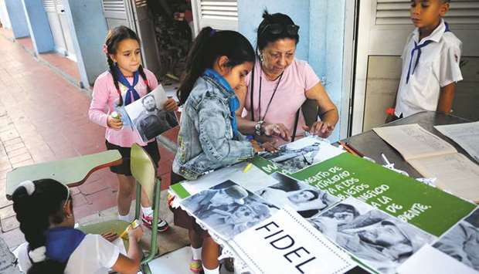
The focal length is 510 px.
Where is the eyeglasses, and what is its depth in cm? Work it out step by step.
Position in the image: (281, 29)
Edges: (263, 28), (298, 29)
Span in pixels = √((298 − 263)² + (29 − 28)²) = 35 px
Actual span ≈ 13.5 cm
Distance from the camera = focal length × actual span ÷ span in pixels = 510 × 13.5 ÷ 35 = 196.7 cm
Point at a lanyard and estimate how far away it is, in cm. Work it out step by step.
Position in the image: (270, 99)
Edges: (259, 120), (283, 72)
Span in pixels = √((283 − 259)² + (120 − 72)²) = 54 px
Actual span ≈ 22.2 cm
Distance from the camera = focal length × actual span ÷ span in pixels = 510 × 22.2 ÷ 54 = 209.7 cm
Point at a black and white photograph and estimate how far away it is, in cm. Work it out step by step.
Position in the image: (228, 208)
Edges: (181, 204), (275, 211)
Span in pixels = √((275 − 181)² + (211 − 204)²) = 94 px
Actual span ≈ 27.5 cm
Distance from the camera = focal length × actual span ÷ span in pixels = 510 × 27.5 ÷ 94 = 149.2 cm
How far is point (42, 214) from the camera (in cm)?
152.1
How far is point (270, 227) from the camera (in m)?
1.40
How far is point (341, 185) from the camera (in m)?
1.54
